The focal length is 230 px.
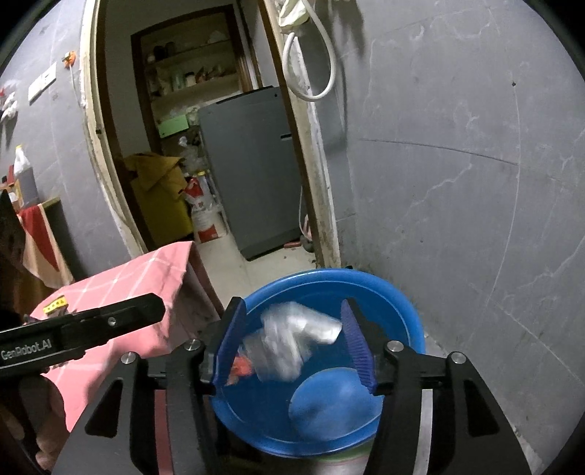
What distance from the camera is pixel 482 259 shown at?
35.0 centimetres

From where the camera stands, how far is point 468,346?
42.0 centimetres

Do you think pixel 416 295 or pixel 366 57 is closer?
pixel 366 57

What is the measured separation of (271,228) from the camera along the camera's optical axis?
47.30 inches

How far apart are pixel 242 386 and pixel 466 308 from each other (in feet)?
1.755

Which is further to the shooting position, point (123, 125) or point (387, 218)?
point (123, 125)

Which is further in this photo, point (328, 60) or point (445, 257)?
point (328, 60)

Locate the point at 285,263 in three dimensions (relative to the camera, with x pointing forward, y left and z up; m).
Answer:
(1.174, 0.026, -0.103)

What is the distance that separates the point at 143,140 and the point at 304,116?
1510 mm

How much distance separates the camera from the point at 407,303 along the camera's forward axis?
0.789 ft

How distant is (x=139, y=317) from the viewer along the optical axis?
0.103 metres

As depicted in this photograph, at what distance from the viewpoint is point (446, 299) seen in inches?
19.37

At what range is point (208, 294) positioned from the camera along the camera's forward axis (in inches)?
18.17

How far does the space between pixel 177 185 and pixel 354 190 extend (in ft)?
4.088

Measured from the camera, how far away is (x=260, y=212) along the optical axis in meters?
1.141

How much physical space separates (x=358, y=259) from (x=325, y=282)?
2.212 feet

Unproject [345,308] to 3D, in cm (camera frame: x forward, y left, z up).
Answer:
(11.4, -2.9, -3.4)
